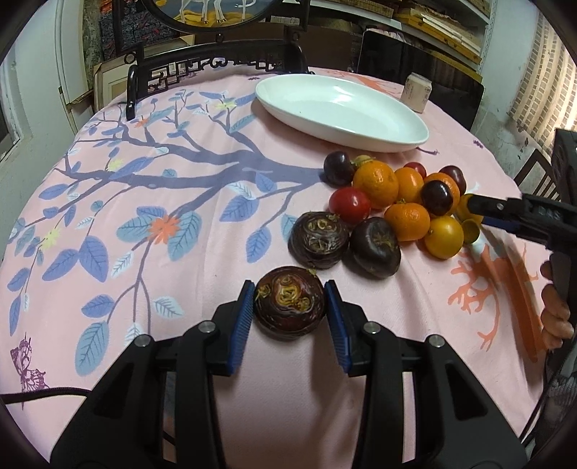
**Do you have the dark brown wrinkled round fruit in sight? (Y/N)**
Y.

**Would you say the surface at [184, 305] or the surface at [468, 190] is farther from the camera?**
The surface at [468, 190].

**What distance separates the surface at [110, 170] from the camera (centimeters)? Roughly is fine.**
19 cm.

